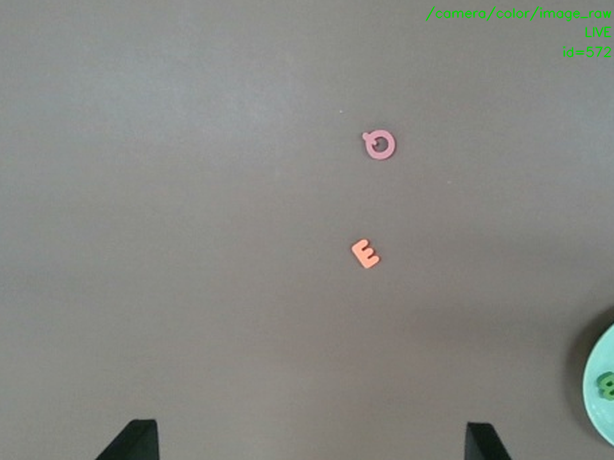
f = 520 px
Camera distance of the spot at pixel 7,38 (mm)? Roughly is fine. approx. 636 mm
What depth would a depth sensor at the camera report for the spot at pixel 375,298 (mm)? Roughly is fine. approx. 620 mm
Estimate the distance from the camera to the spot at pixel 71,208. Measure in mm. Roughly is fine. approx. 654 mm
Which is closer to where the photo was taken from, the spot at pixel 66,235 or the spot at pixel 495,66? the spot at pixel 495,66
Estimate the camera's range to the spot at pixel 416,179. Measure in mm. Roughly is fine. approx. 596 mm
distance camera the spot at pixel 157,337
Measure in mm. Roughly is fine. approx. 662 mm
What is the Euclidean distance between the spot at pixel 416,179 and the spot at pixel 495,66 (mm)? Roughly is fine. approx. 149 mm
